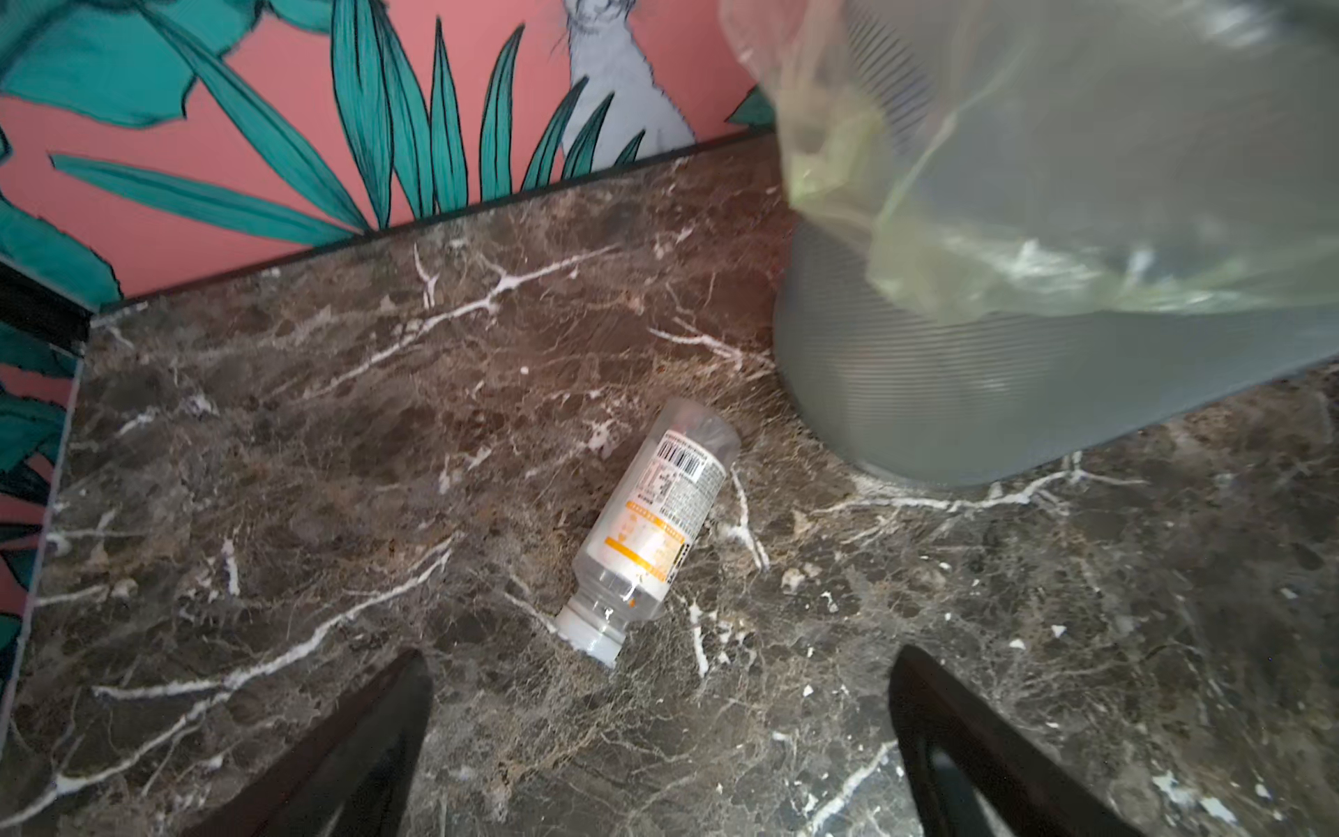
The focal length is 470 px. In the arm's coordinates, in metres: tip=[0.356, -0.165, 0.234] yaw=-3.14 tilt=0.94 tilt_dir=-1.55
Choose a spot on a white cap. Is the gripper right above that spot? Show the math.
White cap: pixel (579, 632)
Spot straight below the gripper: (661, 667)
Error right in the picture ≈ -0.045 m
Error up in the picture ≈ 0.017 m
Picture right, in the arm's axes = (cos(yaw), sin(yaw)) = (cos(-3.14), sin(-3.14)) = (-1.000, -0.002)
Picture up, in the arm's axes = (-sin(yaw), cos(yaw)) = (0.002, -1.000)
Move = error right × picture right + error up × picture up = -0.045 × (-1.000, -0.002) + 0.017 × (0.002, -1.000) = (0.045, -0.017) m
New position = tip + move = (0.356, -0.165) + (0.045, -0.017) = (0.401, -0.182) m
Length of the move = √(0.045² + (-0.017)²) = 0.048 m
Lined up (within 0.02 m)? 0.048 ≥ 0.02, so no
